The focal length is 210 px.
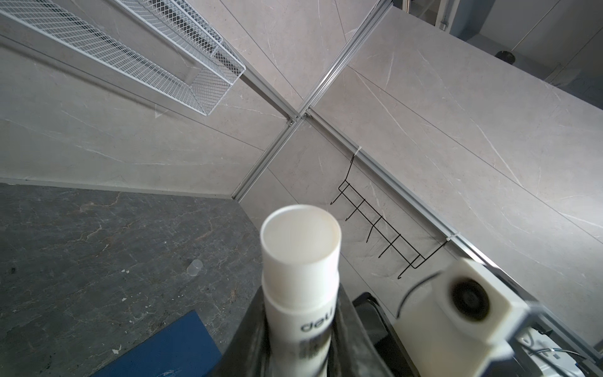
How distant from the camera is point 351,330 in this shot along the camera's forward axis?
0.068 metres

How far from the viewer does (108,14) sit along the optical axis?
0.349 metres

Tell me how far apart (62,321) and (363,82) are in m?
0.932

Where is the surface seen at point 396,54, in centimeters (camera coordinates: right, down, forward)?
(34.8, -42.4, 76.9)

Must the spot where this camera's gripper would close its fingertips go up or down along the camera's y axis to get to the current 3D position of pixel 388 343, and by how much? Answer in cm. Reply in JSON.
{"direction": "down", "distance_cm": 5.2}

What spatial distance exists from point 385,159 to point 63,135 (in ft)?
2.702

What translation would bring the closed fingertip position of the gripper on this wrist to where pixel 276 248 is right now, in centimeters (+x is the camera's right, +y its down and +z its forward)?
(-0.6, -3.3, -3.7)

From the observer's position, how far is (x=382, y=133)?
29.66 inches

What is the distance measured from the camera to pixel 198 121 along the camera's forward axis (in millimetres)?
592

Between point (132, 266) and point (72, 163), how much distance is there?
0.247 m

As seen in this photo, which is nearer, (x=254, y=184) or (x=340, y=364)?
(x=340, y=364)

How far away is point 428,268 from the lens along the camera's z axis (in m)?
0.641

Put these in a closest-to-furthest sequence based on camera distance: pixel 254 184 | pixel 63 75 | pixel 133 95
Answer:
1. pixel 63 75
2. pixel 133 95
3. pixel 254 184

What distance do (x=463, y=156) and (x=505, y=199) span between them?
150 mm

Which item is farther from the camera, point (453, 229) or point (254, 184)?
point (254, 184)

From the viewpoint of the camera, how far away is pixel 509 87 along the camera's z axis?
0.620 metres

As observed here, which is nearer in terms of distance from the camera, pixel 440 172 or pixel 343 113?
pixel 440 172

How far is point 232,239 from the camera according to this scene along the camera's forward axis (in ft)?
2.256

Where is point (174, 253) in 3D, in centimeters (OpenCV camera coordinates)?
(-30.1, 16.6, 50.0)

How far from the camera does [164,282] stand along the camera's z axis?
0.432 metres

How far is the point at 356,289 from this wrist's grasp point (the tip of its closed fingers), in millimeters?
721

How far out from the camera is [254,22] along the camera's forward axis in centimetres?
52.1

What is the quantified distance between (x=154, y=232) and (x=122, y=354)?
241mm

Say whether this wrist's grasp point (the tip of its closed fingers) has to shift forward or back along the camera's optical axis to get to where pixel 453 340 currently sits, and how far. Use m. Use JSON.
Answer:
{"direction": "forward", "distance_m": 0.031}

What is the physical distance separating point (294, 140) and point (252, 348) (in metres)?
0.849

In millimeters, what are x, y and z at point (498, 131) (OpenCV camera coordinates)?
(581, -128, 618)

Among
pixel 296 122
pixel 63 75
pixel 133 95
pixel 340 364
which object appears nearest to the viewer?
pixel 340 364
